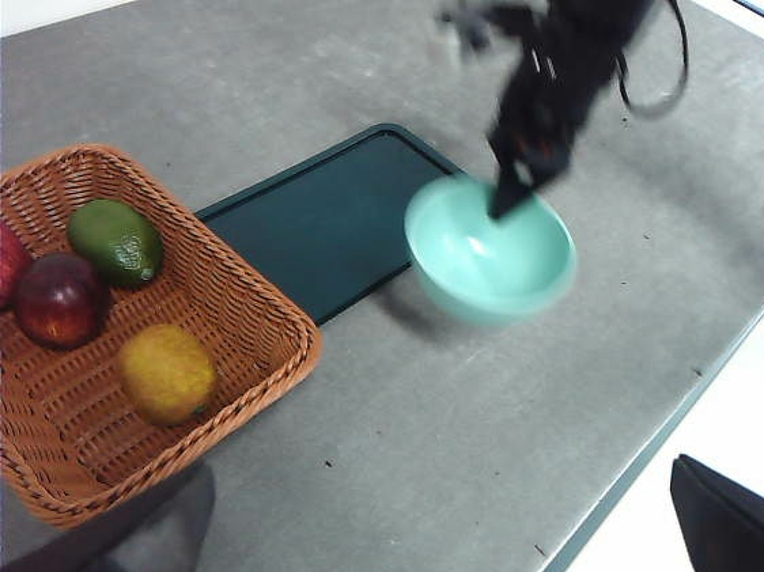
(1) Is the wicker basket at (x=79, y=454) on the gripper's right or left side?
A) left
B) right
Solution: A
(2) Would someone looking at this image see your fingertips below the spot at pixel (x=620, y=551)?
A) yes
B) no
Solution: B
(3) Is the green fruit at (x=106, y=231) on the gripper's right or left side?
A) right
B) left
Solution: B
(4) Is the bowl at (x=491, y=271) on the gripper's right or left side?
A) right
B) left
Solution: A
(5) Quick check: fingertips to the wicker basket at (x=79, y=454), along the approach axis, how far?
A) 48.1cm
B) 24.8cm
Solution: B
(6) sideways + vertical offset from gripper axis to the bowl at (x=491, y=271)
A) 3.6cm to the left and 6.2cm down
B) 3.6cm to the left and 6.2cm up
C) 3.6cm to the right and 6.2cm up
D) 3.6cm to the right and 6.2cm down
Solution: D
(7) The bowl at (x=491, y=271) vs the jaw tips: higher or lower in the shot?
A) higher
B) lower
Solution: A
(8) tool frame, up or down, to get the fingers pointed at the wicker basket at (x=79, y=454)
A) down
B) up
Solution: A
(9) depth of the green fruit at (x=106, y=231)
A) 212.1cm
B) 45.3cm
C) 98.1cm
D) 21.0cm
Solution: B
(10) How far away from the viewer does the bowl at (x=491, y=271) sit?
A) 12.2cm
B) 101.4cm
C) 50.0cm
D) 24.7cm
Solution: C
